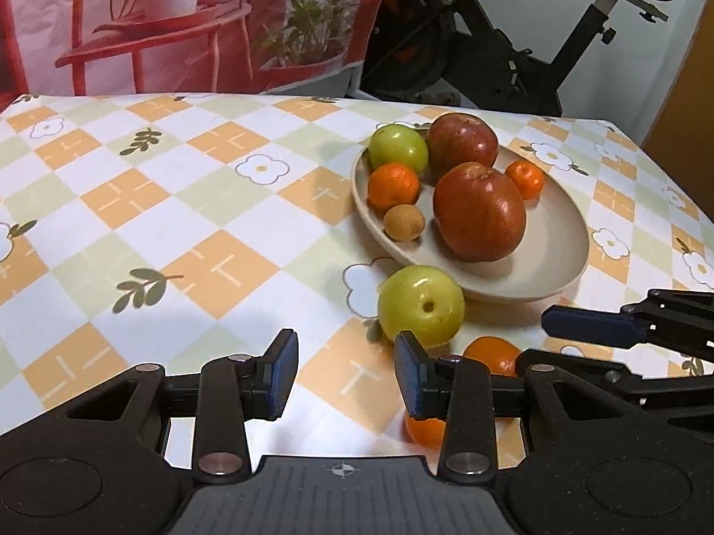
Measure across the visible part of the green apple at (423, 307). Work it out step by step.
True span ≈ 4.6 cm
Endpoints: (378, 307), (464, 307)
Span in the image = 464 - 378 = 86 px
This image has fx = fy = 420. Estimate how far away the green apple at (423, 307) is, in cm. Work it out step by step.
Distance from the camera = focal length × true span / span in the image = 420 × 4.6 / 86 = 22.5 cm
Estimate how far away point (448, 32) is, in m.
1.178
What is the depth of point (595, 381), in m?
0.151
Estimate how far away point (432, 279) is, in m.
0.216
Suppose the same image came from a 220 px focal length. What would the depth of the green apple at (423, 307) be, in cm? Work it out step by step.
Distance from the camera = focal length × true span / span in the image = 220 × 4.6 / 86 = 11.8 cm
